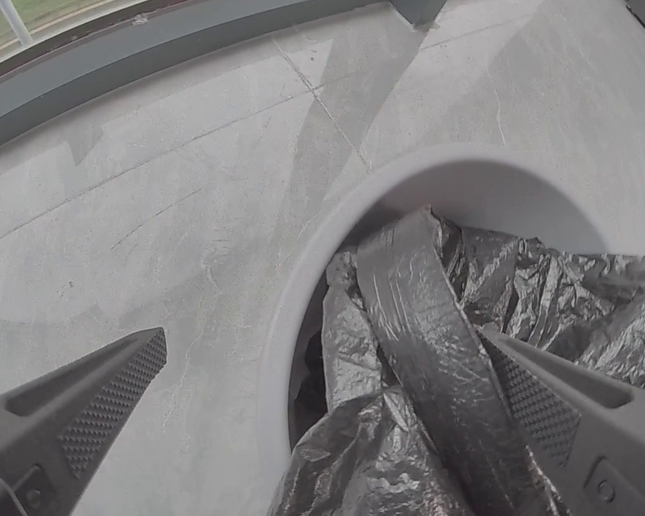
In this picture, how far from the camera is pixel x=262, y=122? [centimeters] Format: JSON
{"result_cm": 38.5}
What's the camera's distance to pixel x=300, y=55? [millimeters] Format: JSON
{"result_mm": 416}
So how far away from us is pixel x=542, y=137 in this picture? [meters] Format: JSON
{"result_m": 0.498}
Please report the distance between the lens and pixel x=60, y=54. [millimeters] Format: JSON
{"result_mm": 286}
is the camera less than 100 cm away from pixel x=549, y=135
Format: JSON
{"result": true}
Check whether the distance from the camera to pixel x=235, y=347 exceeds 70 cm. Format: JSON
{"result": false}
